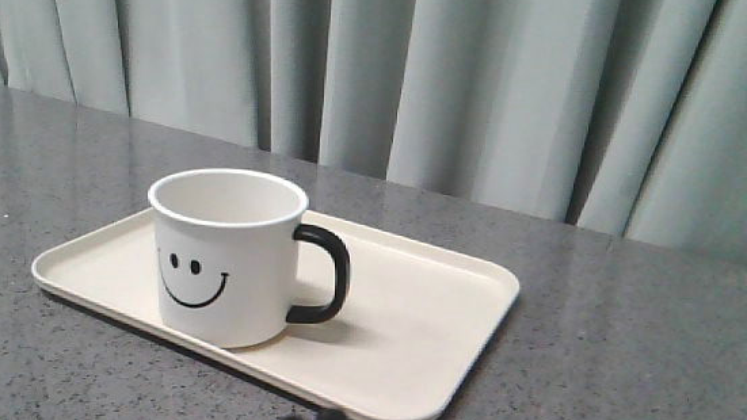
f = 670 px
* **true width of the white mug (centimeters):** 11
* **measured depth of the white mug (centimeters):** 36
